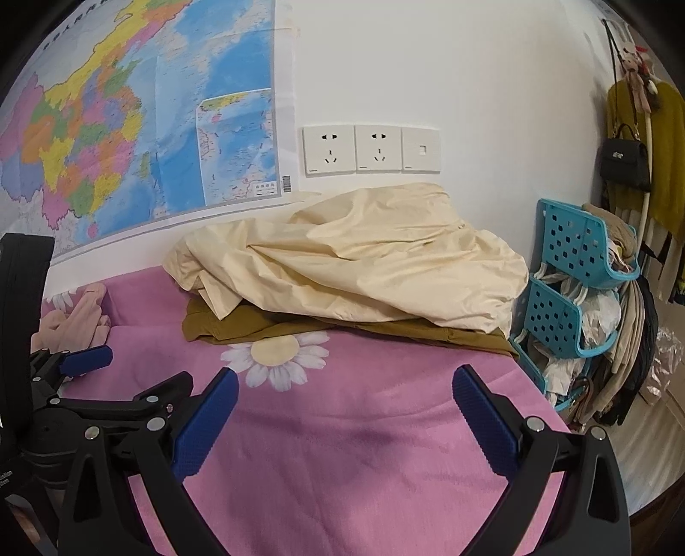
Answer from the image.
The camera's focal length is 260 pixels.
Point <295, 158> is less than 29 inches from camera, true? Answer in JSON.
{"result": true}
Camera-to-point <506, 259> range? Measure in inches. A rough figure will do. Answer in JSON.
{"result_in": 12}
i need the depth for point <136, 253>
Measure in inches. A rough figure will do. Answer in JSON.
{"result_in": 15}
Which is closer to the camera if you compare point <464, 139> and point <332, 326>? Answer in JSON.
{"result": "point <332, 326>"}
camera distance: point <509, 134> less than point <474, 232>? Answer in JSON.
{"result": false}
